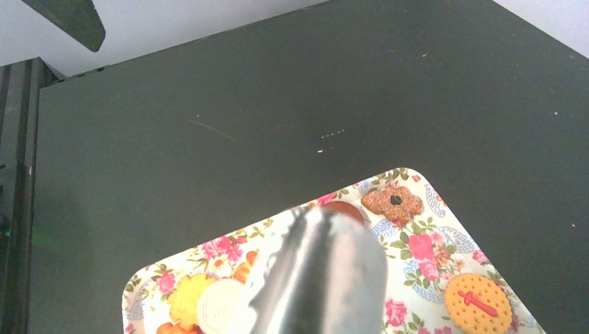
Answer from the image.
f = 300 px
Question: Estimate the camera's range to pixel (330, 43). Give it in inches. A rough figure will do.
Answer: That's 18 in.

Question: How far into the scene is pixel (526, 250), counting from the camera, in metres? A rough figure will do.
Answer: Around 0.27 m.

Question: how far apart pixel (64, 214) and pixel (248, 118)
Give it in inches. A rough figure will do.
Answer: Around 9 in.

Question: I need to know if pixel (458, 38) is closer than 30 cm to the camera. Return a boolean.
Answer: False

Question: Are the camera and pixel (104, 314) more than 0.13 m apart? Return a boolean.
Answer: True

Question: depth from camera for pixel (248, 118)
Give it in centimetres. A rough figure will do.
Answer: Approximately 37 cm.

